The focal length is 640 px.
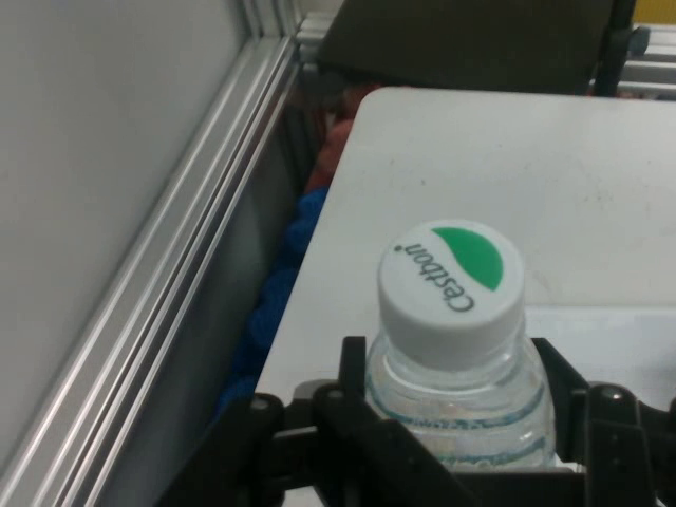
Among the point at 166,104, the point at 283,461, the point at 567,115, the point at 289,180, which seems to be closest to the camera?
the point at 283,461

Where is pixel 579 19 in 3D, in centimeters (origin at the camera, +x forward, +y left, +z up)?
(74.0, -27.6, 26.8)

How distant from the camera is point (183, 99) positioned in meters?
0.744

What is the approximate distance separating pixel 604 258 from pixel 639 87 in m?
0.362

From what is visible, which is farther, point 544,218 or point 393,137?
point 393,137

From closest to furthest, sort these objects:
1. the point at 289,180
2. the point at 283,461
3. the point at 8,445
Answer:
the point at 283,461 → the point at 8,445 → the point at 289,180

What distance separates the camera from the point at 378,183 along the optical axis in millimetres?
623

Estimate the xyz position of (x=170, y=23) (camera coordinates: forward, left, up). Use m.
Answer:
(0.700, 0.183, 0.249)

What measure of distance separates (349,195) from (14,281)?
300 millimetres

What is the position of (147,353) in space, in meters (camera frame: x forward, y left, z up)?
(0.611, 0.182, -0.096)

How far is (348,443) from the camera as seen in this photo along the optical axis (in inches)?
4.51

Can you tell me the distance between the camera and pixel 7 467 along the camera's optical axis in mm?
534

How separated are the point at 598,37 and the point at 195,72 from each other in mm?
460

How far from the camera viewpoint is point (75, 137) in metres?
0.576

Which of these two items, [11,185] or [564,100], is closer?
[11,185]

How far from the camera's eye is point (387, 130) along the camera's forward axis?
0.667 metres

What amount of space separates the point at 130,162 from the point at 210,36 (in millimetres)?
220

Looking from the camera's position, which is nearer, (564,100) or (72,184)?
(72,184)

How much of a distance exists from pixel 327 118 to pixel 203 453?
0.958 meters

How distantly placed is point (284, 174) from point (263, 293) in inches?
13.05

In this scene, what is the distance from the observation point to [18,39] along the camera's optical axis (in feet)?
1.626

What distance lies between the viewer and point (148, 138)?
0.687 m

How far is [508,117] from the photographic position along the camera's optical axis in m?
0.650
